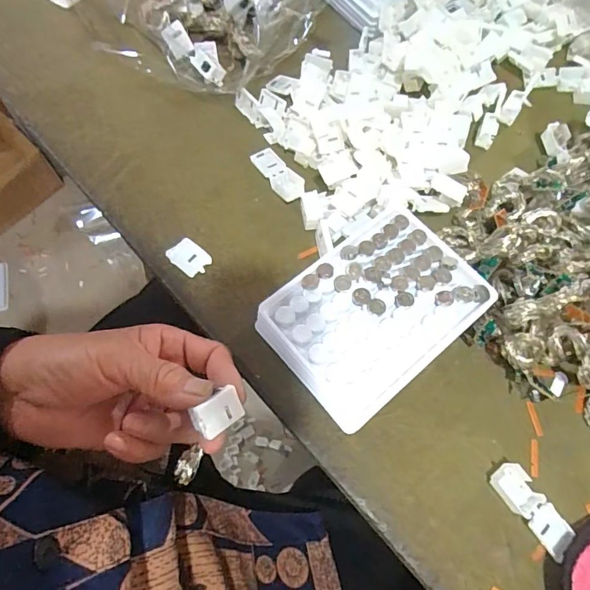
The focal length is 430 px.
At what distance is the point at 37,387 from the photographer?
0.229 m

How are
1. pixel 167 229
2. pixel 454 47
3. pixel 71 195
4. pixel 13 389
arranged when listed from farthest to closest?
pixel 71 195 > pixel 454 47 > pixel 167 229 > pixel 13 389

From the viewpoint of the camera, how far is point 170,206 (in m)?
0.330

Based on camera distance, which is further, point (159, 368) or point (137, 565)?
point (137, 565)

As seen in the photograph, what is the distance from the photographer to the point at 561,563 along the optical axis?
0.251 m

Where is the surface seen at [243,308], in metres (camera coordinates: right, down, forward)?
(-0.036, 0.010, 0.297)

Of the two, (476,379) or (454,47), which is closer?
(476,379)

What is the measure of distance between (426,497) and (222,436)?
129 millimetres

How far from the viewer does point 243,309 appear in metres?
0.297

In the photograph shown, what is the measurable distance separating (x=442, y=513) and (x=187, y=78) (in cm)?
37.8

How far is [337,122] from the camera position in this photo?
0.333m

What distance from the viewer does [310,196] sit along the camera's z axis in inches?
12.76

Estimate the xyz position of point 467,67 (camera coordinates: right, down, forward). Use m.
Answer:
(0.149, -0.196, 0.379)

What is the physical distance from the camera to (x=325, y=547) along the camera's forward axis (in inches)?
15.76

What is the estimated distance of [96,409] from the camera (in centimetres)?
25.2

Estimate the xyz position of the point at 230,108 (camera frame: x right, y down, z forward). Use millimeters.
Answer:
(-57, -162, 372)

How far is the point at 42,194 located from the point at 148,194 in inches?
38.76

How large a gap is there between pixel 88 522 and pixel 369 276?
214 mm

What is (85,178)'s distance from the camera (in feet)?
1.089

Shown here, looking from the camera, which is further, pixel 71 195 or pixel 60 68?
pixel 71 195

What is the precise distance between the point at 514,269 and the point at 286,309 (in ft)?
0.545

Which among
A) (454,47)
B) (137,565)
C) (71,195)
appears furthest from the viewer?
(71,195)

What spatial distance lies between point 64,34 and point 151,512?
42.1 centimetres
